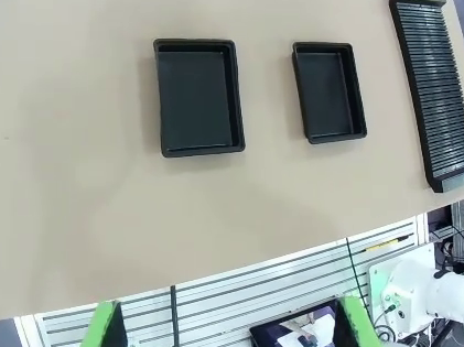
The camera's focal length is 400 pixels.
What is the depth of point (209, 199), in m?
0.66
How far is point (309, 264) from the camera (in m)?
0.89
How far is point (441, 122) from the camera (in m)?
0.83
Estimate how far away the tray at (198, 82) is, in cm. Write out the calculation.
True span ≈ 12.9 cm
Edges: (160, 99), (238, 93)
Apparent span = √((238 − 160)² + (99 − 93)²) = 78 px
Distance from the camera = focal length × true span / apparent span = 400 × 12.9 / 78 = 66.2 cm
